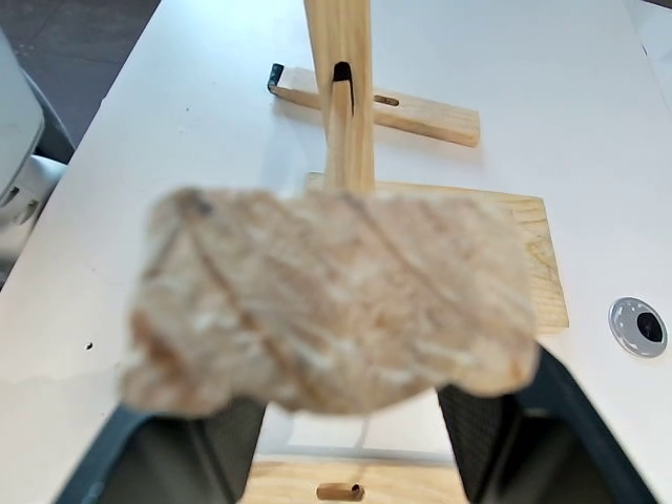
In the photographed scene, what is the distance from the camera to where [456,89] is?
0.395 metres

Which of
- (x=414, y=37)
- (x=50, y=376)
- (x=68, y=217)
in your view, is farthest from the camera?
(x=414, y=37)

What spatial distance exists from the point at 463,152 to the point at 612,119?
0.226 meters

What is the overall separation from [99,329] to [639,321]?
0.476 m

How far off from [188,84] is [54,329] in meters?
0.275

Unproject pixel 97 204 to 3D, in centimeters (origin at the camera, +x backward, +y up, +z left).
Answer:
(-28.8, 5.6, 22.2)

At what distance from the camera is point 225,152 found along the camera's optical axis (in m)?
0.324

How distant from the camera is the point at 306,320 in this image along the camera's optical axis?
0.210 feet

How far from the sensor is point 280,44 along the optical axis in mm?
390

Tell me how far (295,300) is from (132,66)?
430mm

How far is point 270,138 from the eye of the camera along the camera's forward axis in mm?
337

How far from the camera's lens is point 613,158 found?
15.04 inches

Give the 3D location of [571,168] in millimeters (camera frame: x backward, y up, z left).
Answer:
(-368, 113, -264)

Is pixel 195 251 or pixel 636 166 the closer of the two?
pixel 195 251

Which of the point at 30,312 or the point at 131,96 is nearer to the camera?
the point at 30,312

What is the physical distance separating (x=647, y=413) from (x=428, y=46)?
466 mm

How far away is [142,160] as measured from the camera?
31.0cm

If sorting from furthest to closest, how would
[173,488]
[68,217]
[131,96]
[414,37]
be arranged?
[414,37], [131,96], [68,217], [173,488]

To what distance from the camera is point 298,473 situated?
0.709ft

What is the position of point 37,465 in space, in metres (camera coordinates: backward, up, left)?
(-0.215, -0.137, 0.210)

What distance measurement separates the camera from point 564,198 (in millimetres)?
350

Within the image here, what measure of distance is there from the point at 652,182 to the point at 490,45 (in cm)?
26.7
